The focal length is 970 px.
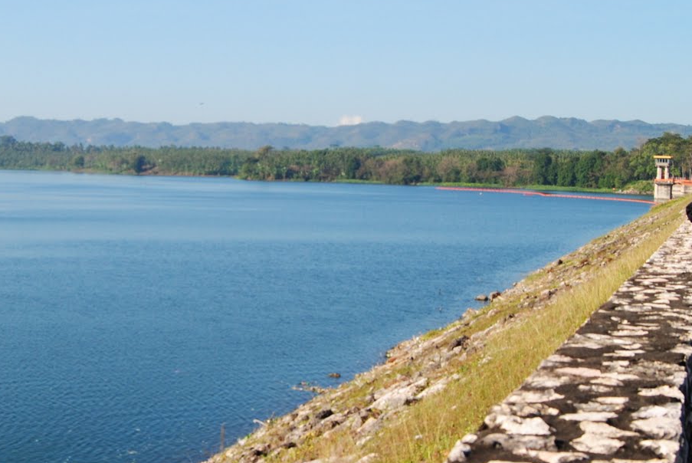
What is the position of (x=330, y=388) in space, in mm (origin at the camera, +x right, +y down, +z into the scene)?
(-386, 3837, 23617)

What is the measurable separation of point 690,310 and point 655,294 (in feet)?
3.80

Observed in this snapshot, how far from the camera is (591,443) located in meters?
4.50

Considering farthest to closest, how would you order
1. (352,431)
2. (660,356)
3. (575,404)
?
1. (352,431)
2. (660,356)
3. (575,404)

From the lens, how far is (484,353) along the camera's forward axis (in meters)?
16.1

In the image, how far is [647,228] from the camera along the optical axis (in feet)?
152

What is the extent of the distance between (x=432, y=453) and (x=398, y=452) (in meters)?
0.94

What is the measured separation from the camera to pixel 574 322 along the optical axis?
14560 millimetres

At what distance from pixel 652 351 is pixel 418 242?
2547 inches

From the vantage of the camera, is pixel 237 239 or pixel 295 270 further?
pixel 237 239

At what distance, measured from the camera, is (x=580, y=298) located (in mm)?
17484

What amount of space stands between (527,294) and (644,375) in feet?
78.5

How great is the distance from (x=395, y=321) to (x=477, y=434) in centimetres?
3020

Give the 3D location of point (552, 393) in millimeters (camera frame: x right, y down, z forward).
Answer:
(1154, 913, 5547)

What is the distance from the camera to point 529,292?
102 feet

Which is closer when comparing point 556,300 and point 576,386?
point 576,386

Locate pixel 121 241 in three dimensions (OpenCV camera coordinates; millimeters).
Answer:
(-15940, 730, 67443)

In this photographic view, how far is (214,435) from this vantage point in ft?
66.4

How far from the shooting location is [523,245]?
70.6 m

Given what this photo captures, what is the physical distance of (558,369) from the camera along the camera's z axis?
623cm

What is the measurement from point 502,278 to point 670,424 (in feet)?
145

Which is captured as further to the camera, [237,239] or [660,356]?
[237,239]

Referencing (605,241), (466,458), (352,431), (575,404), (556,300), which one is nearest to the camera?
(466,458)
